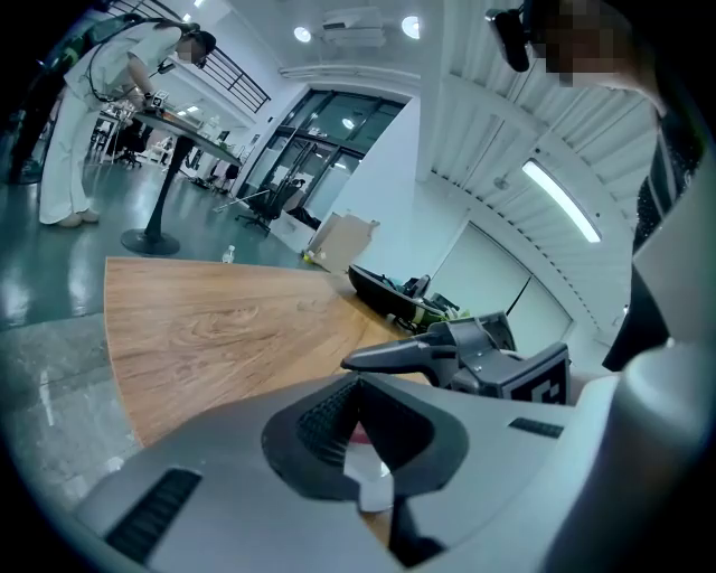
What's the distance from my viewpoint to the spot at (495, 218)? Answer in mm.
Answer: about 2535 millimetres
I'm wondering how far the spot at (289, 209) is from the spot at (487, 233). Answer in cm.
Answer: about 399.7 centimetres
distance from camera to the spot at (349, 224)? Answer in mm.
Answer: about 3132 millimetres
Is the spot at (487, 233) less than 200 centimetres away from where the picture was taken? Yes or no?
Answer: no
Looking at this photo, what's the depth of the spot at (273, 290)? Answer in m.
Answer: about 0.336 metres
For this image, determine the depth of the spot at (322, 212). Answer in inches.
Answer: about 144.9 inches
